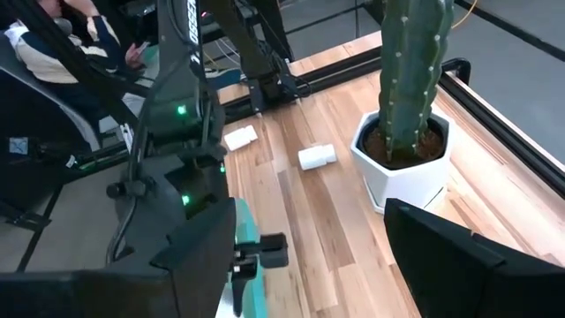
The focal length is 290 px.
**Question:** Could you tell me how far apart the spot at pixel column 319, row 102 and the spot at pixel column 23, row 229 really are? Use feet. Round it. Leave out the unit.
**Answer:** 8

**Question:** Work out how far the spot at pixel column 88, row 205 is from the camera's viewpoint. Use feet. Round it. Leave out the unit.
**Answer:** 7

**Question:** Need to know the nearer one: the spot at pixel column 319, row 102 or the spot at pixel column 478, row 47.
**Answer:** spot at pixel column 319, row 102

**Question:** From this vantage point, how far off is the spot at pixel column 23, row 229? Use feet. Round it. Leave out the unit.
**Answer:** 7

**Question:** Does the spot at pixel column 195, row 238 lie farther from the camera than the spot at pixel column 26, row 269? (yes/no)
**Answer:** No

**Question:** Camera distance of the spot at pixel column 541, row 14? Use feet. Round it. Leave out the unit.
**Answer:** 7

